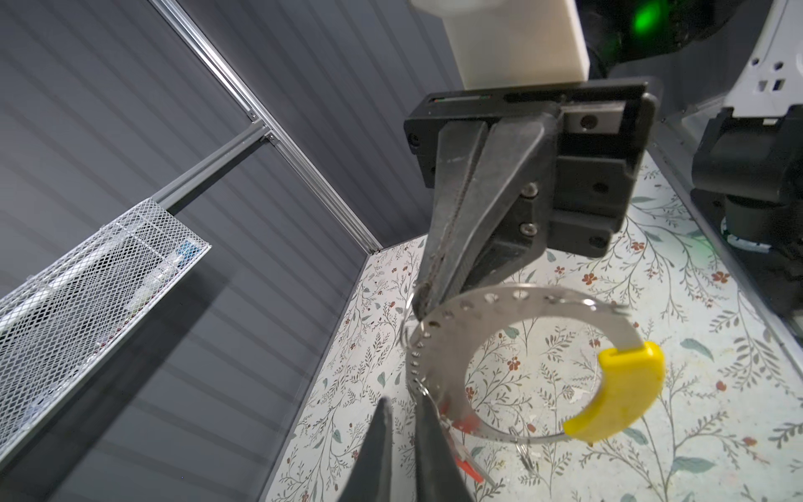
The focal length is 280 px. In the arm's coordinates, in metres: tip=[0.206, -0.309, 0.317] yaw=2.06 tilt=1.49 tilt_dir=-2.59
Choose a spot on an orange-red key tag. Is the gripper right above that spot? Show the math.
Orange-red key tag: pixel (473, 473)
Going straight down, the gripper lands: below the image
Gap right in the image ≈ -0.101 m
Gap up in the image ≈ 0.093 m
Image right, in the arm's axes = (cos(yaw), sin(yaw)) = (cos(2.06), sin(2.06)) = (-0.470, 0.883)
Image up, in the arm's axes = (-sin(yaw), cos(yaw)) = (-0.883, -0.470)
Move = gap right × image right + gap up × image up = -0.101 × (-0.470, 0.883) + 0.093 × (-0.883, -0.470) = (-0.035, -0.133) m
Target = tip + move = (0.206, -0.309) + (-0.035, -0.133) = (0.171, -0.442) m
Distance to move = √((-0.035)² + (-0.133)²) = 0.138 m
Lined up (within 0.02 m)? 0.138 ≥ 0.02, so no
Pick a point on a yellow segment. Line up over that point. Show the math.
Yellow segment: pixel (617, 392)
Going straight down, the gripper lands: below the image
Gap right in the image ≈ 0.063 m
Gap up in the image ≈ 0.008 m
Image right, in the arm's axes = (cos(yaw), sin(yaw)) = (cos(2.06), sin(2.06)) = (-0.470, 0.883)
Image up, in the arm's axes = (-sin(yaw), cos(yaw)) = (-0.883, -0.470)
Move = gap right × image right + gap up × image up = 0.063 × (-0.470, 0.883) + 0.008 × (-0.883, -0.470) = (-0.037, 0.052) m
Target = tip + move = (0.206, -0.309) + (-0.037, 0.052) = (0.169, -0.257) m
Distance to move = √((-0.037)² + 0.052²) = 0.064 m
Lined up to begin with (within 0.02 m)? 0.064 ≥ 0.02, so no
